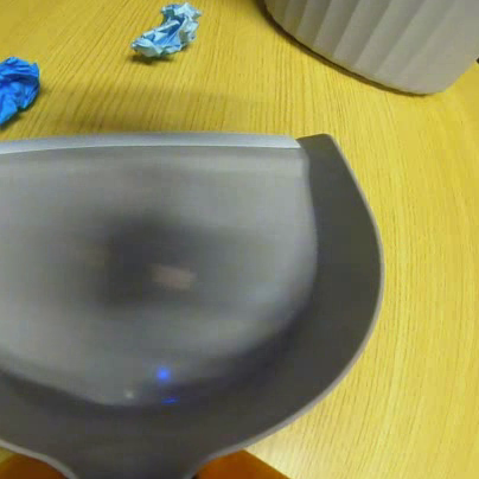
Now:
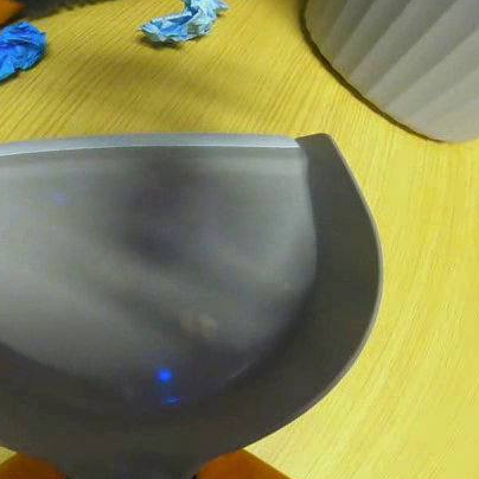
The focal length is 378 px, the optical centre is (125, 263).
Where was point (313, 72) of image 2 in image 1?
[298, 59]
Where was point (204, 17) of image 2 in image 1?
[190, 23]
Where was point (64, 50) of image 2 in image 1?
[60, 80]
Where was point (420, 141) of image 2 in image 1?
[407, 99]
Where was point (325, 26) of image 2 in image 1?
[294, 14]
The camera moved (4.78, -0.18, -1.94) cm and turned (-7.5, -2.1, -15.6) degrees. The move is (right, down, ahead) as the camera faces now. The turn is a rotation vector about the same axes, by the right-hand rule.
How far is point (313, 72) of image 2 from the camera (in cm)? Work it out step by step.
Same point in image 1: (298, 59)
Lens distortion: too large to triangulate
Depth ≈ 21.8 cm
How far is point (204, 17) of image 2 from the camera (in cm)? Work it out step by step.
Same point in image 1: (190, 23)
Lens distortion: too large to triangulate
Depth ≈ 19.6 cm
